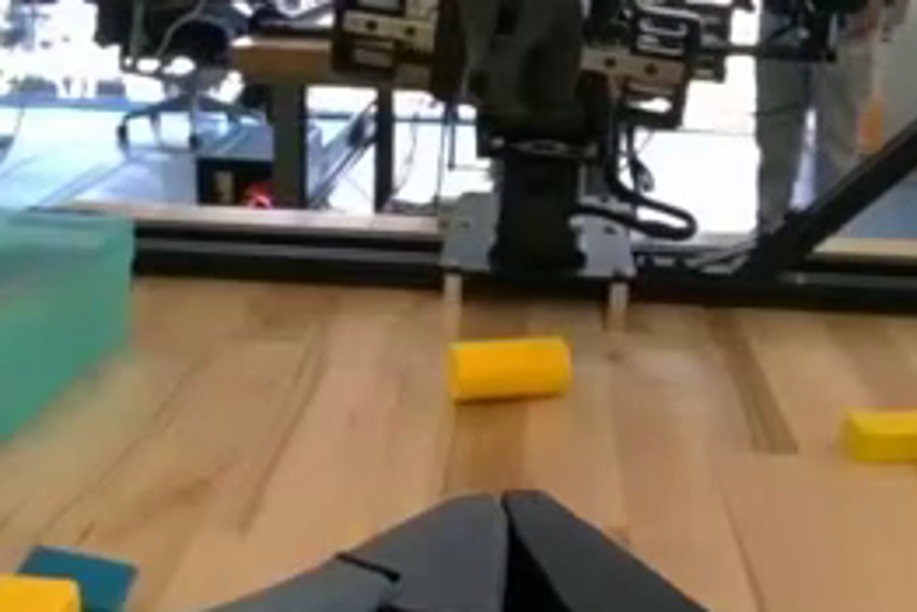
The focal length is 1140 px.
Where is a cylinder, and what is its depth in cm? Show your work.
Location: (498, 368)
Endpoints: (453, 370), (568, 370)
Size in the image = 568 - 453 = 115 px
True size ~ 6.2 cm
Distance from the camera = focal length * true size / size in the image = 1140 * 6.2 / 115 = 61.5 cm
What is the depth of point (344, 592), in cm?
8.2
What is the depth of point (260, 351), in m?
0.655
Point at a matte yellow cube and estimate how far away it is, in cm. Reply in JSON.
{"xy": [887, 435], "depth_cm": 53.1}
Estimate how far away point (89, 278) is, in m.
0.609
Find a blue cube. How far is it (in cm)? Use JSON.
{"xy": [103, 578], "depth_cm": 39.9}
